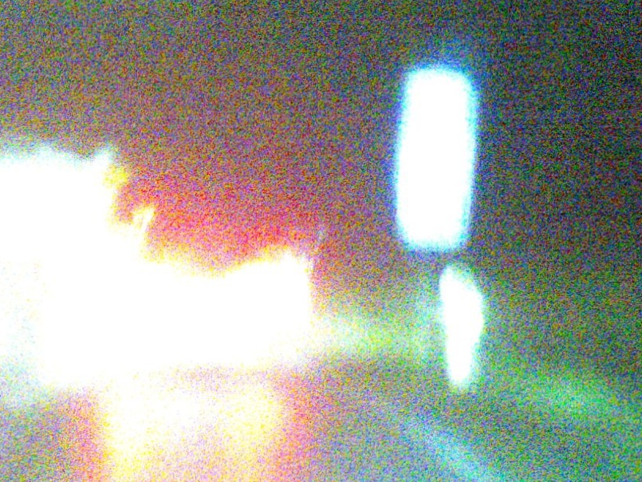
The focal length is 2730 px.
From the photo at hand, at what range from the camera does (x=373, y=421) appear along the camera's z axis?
33.0 m

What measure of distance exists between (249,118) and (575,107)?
392 cm

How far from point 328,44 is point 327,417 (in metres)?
4.49

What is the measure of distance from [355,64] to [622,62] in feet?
10.5

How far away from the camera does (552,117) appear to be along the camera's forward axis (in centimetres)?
3270

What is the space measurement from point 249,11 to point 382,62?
1.72 metres

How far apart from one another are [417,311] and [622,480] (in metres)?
16.5

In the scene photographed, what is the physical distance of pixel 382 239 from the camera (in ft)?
109

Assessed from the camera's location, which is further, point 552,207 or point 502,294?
point 552,207

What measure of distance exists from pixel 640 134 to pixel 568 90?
3.35 ft

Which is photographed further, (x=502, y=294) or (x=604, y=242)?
(x=604, y=242)

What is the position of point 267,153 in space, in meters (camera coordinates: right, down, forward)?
(-0.65, -1.05, 32.99)

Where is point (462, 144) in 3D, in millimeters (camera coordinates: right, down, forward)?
(1703, -1155, 33015)

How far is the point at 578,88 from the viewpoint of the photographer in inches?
1296

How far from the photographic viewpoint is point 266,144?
32.9 meters

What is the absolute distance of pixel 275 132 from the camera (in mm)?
33089

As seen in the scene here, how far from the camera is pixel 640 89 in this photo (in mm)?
32833

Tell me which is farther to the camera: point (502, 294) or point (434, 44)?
point (434, 44)

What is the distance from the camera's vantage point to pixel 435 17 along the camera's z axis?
3301cm

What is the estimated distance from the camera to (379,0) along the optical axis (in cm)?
3291

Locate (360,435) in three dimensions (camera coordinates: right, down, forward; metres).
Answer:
(0.49, 2.33, 33.00)
